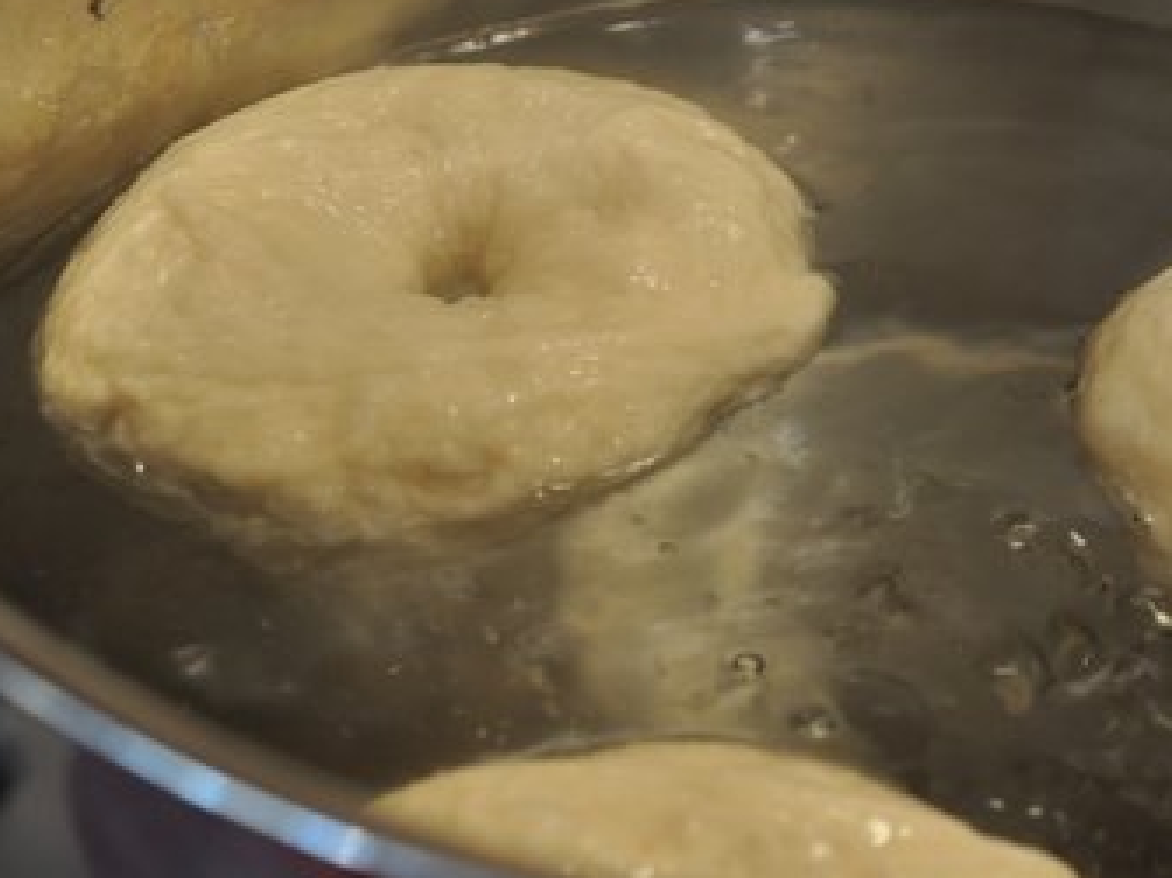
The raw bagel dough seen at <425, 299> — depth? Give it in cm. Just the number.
44.8

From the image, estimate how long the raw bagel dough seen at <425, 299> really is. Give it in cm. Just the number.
9.7

